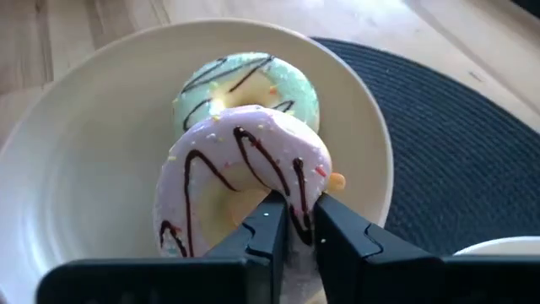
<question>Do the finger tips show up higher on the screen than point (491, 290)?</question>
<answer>Yes</answer>
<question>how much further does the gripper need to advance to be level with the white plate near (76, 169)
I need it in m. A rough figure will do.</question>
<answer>Roughly 0.04 meters</answer>
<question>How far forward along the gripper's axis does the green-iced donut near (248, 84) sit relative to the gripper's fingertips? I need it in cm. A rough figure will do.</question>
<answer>Roughly 7 centimeters</answer>
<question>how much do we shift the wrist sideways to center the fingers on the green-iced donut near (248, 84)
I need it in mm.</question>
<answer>25 millimeters left</answer>
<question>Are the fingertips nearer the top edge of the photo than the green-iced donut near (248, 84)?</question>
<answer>No</answer>
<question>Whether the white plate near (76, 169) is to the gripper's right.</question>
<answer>No</answer>
